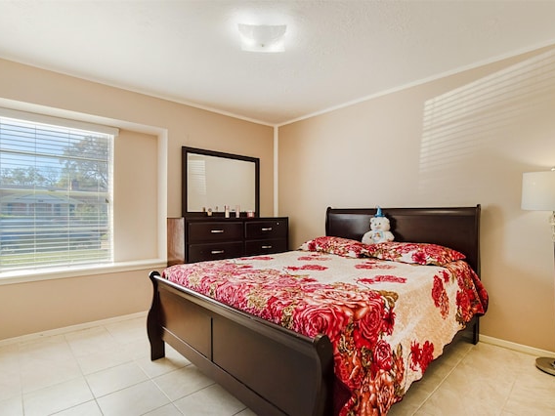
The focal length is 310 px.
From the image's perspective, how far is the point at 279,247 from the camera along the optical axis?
14.0 ft

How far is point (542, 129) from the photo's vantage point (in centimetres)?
261

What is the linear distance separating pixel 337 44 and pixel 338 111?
1.53 m

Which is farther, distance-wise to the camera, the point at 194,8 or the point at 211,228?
the point at 211,228

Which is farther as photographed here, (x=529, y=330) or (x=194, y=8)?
(x=529, y=330)

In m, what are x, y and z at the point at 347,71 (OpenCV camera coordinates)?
(0.67, -1.31, 3.04)

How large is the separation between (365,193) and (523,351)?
6.58 feet

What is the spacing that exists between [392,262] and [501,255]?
0.93 meters

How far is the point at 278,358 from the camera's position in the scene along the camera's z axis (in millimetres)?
1483

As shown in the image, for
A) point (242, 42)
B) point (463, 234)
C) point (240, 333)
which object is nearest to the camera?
point (240, 333)

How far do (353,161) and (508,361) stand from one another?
94.9 inches

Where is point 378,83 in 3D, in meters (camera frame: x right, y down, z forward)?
(1.06, -1.31, 3.34)

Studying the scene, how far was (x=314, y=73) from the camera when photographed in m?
3.08

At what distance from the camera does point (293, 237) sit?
4629mm

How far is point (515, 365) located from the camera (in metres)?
2.44

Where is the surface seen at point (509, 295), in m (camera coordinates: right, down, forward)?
(2.00, 0.75, 2.77)

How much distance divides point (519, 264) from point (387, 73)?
6.78ft

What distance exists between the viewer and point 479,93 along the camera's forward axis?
2918 millimetres

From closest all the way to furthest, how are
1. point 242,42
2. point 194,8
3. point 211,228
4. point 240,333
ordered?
1. point 240,333
2. point 194,8
3. point 242,42
4. point 211,228

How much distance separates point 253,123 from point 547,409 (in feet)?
13.5

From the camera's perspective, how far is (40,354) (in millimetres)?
2567

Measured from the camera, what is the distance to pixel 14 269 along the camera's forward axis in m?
2.98

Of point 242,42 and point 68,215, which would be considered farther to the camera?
point 68,215
